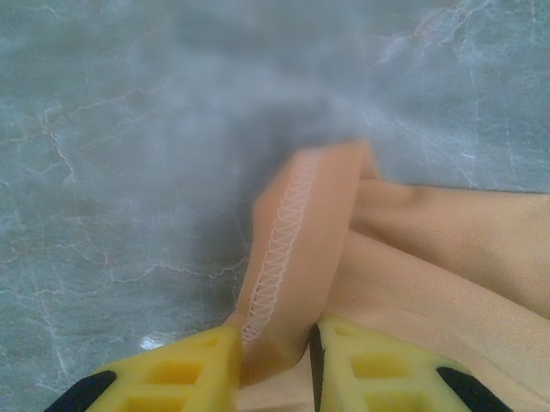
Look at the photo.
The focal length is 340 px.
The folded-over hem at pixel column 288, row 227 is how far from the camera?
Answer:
0.085 metres
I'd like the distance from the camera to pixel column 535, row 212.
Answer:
0.098 metres
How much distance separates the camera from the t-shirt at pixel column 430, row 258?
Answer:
0.101 metres
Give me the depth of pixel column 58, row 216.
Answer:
0.103 metres
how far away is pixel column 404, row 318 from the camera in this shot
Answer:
0.103 metres
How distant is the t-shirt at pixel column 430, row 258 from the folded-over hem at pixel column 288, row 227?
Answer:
0.047 metres
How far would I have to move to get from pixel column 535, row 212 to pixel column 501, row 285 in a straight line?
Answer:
0.024 metres
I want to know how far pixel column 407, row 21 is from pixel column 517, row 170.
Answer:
0.053 metres
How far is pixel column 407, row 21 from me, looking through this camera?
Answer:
0.091 metres
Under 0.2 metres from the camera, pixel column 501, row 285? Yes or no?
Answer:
yes
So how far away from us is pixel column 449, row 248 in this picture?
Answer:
0.099 metres
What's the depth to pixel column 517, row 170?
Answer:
0.098 metres
